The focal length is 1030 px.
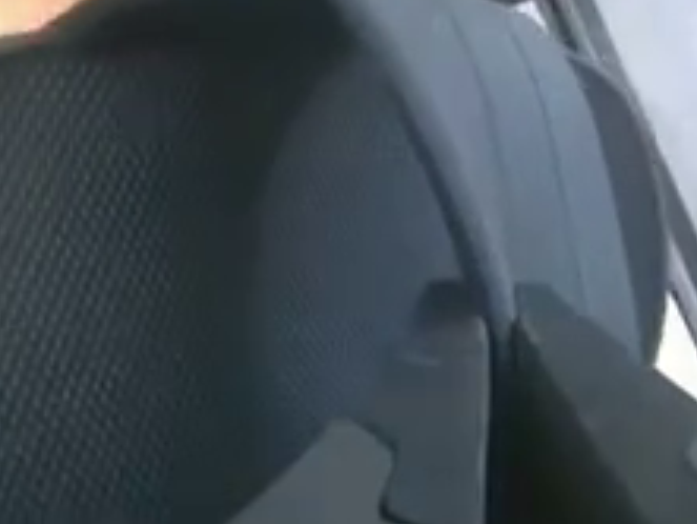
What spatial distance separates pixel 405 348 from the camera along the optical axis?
0.09 m

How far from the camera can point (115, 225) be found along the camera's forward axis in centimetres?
13.4

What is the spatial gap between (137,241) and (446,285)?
49 mm

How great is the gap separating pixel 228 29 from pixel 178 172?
0.02 m

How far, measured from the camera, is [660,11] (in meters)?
2.22

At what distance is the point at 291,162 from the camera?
136mm

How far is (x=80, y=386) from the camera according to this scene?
129 mm

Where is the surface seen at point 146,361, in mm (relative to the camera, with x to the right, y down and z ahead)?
(-25, 12, 132)

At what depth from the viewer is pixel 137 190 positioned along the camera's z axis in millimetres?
135

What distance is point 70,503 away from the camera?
0.417 feet

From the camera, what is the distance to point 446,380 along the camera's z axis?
8.2 centimetres

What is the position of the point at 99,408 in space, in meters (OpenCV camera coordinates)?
(-0.031, 0.018, 0.130)

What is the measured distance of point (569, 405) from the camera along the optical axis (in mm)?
77

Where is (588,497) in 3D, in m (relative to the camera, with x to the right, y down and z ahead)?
(0.016, 0.016, 0.070)
